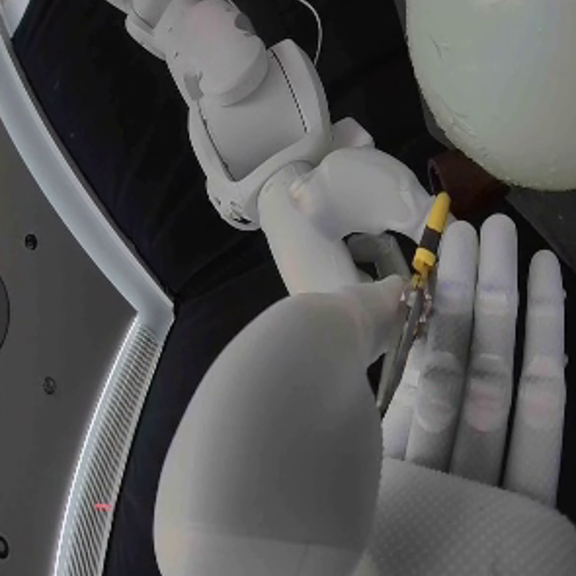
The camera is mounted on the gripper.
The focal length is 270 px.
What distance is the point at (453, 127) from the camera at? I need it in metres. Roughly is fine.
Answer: 0.12 m
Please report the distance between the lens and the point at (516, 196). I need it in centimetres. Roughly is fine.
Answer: 29 cm
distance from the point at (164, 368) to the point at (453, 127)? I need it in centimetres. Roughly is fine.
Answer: 151 cm
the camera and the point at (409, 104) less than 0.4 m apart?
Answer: Nope
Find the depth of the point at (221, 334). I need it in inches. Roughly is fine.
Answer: 46 in
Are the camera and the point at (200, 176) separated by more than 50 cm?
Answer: Yep
